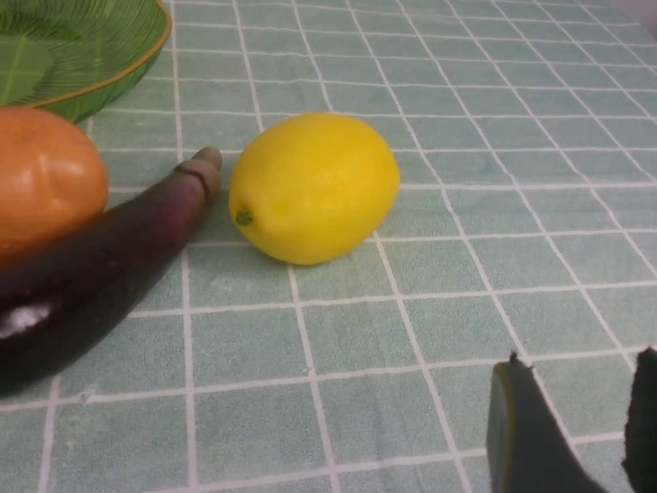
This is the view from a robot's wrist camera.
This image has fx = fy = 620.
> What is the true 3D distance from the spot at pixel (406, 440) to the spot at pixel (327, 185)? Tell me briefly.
About 0.105 m.
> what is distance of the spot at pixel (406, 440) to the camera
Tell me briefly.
0.232 m from the camera.
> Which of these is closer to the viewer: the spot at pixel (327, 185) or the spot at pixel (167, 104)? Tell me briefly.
the spot at pixel (327, 185)
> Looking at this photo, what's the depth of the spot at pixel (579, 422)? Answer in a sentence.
I'd estimate 0.246 m.
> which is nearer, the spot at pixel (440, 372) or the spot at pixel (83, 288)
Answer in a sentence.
It looks like the spot at pixel (83, 288) is nearer.
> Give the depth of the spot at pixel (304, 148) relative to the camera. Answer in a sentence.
It's 0.260 m away.
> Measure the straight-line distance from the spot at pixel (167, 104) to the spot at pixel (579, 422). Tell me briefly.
Around 0.288 m, point to point.
